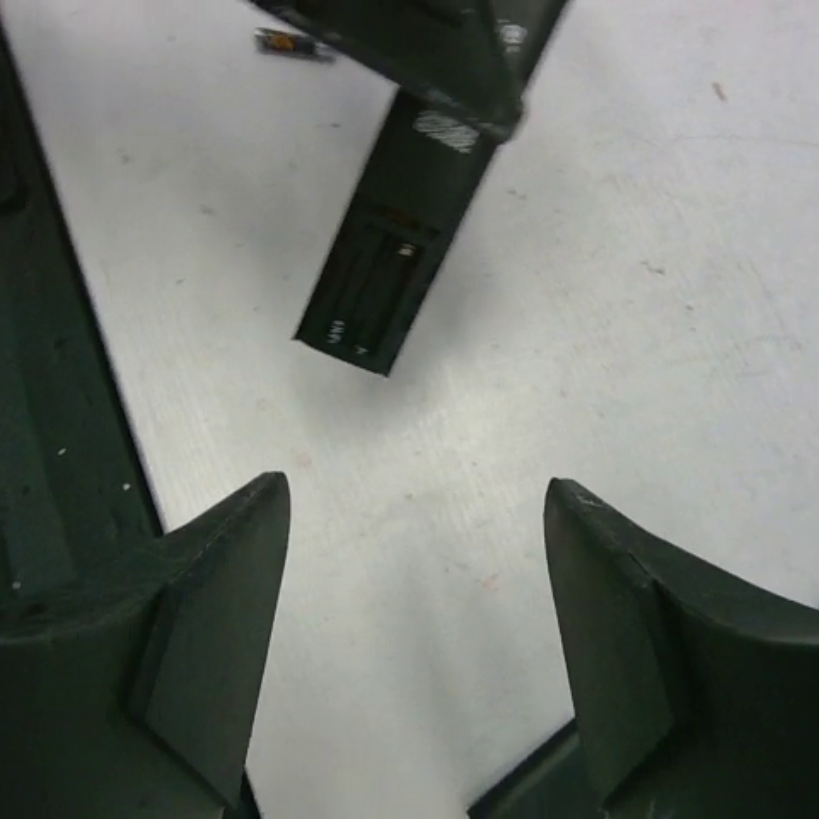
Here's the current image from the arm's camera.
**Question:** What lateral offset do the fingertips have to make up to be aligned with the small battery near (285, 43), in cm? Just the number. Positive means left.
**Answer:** 7.2

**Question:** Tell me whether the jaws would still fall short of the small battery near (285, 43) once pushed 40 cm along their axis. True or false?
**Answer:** false

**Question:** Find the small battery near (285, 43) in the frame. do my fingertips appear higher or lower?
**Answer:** lower

